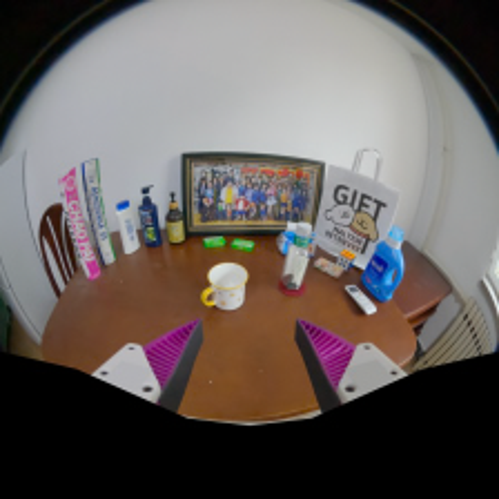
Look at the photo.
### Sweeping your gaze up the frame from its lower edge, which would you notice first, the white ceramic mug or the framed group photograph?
The white ceramic mug

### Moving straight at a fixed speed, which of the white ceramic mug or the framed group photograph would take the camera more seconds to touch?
The framed group photograph

